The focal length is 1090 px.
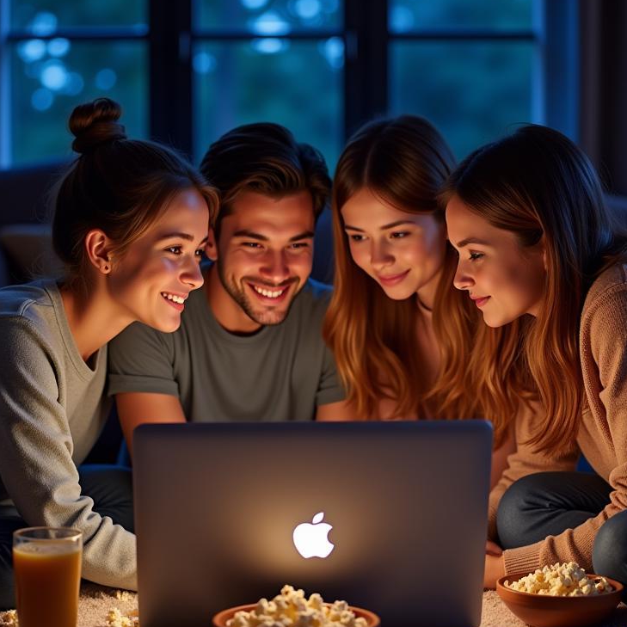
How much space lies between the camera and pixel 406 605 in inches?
61.8

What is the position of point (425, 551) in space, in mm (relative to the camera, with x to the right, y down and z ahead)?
(158, 336, 1535)

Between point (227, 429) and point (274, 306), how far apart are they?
36.5 inches

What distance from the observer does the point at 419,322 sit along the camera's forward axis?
256 centimetres

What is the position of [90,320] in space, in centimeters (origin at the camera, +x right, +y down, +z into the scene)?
(-42, 1, 207)

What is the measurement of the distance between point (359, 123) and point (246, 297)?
5.96ft

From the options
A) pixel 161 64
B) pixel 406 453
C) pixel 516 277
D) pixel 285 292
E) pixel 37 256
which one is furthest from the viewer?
pixel 161 64

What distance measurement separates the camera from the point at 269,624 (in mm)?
1376

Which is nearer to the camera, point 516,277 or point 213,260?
point 516,277

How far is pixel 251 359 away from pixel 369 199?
0.46 m

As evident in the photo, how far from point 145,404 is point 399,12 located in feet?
7.83

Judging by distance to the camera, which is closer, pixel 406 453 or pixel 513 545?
pixel 406 453

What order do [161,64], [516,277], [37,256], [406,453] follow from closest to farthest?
[406,453]
[516,277]
[37,256]
[161,64]

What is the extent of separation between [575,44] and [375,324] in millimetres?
2011

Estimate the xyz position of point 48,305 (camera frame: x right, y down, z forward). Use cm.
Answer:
(-48, -1, 199)

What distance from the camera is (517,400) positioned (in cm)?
225

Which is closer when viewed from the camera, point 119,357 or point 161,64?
point 119,357

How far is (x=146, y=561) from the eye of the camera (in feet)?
5.00

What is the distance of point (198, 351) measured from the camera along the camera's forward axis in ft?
8.04

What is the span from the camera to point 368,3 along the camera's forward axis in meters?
4.09

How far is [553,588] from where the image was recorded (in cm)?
168

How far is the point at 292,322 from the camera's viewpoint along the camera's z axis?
2.53 m

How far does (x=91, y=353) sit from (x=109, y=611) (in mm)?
545
